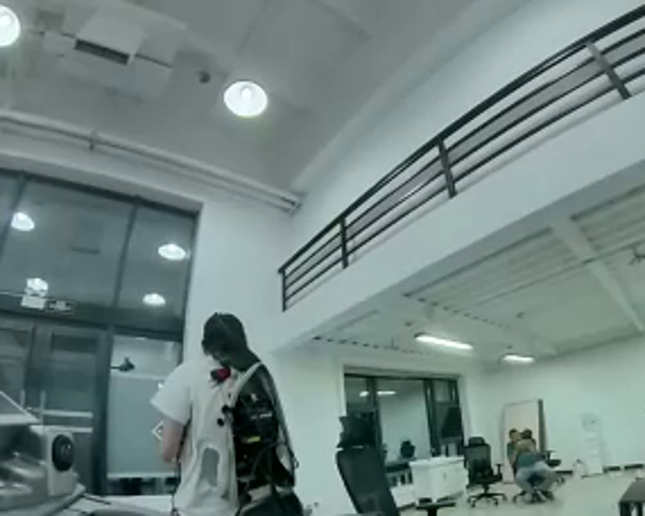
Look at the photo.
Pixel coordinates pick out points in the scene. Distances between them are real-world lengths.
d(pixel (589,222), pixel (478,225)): 1.10 metres
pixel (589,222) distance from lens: 2.42 metres
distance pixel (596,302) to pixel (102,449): 6.60 metres
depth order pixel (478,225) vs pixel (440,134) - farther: pixel (440,134)
